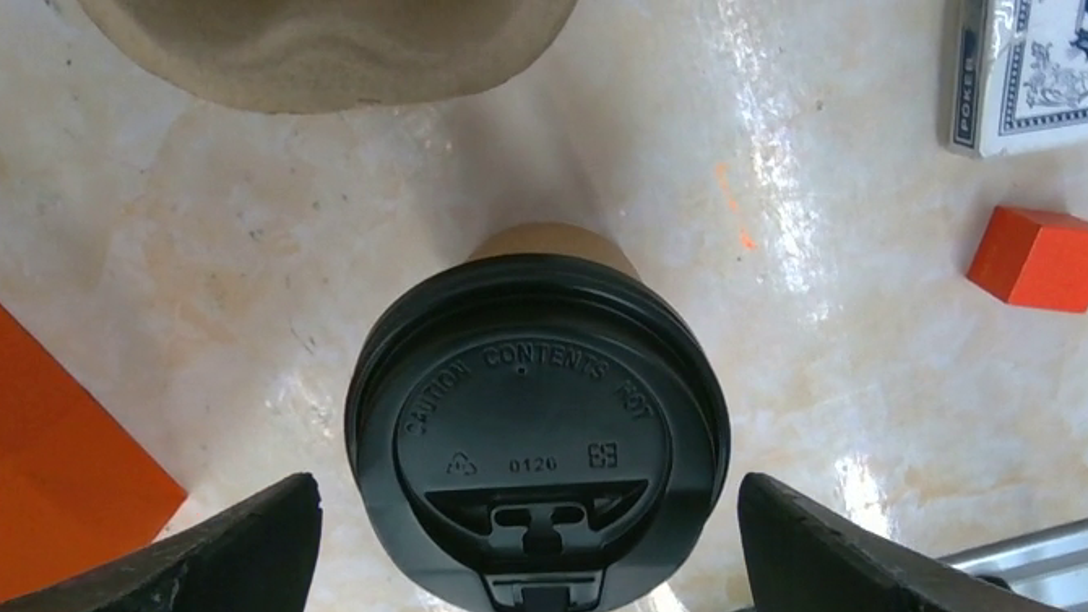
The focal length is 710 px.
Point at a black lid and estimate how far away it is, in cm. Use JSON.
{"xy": [539, 416], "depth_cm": 14.6}
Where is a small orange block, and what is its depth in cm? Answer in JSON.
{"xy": [1046, 254], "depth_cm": 20.4}
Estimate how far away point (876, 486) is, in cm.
27.4
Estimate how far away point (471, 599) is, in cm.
16.9
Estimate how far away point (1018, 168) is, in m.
0.216
